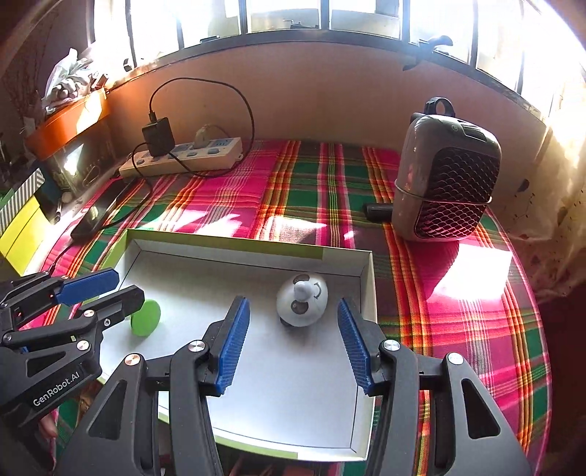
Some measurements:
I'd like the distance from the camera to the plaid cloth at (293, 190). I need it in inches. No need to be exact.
11 inches

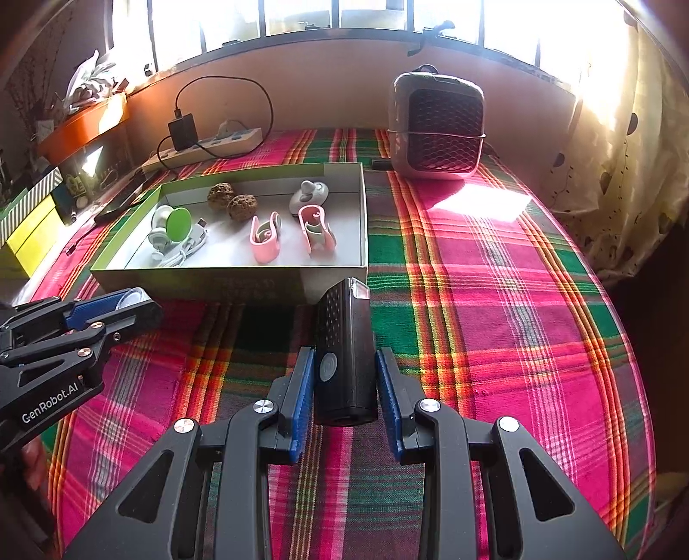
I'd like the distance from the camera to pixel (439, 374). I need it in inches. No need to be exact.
5 inches

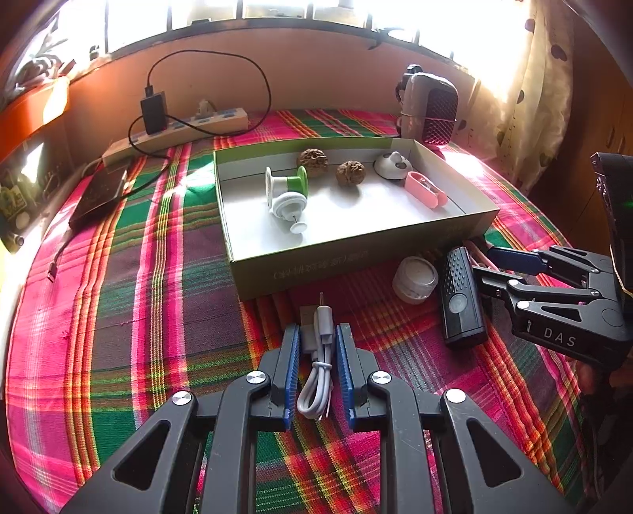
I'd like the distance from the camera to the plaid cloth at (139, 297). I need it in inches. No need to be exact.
5 inches

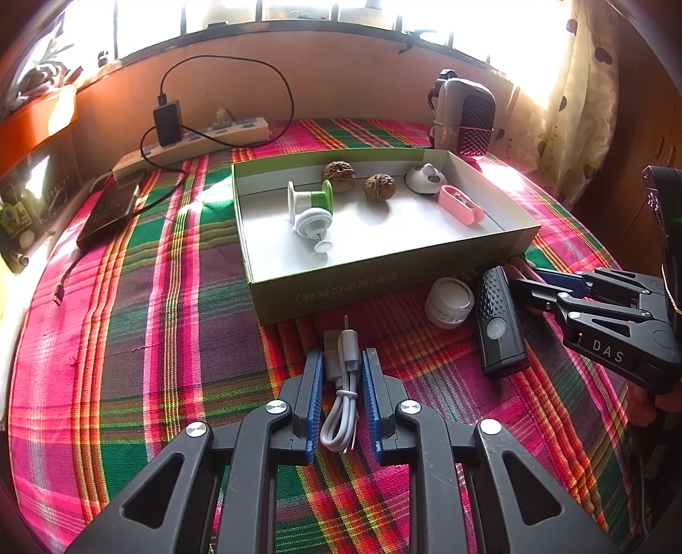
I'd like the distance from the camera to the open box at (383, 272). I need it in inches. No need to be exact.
6 inches

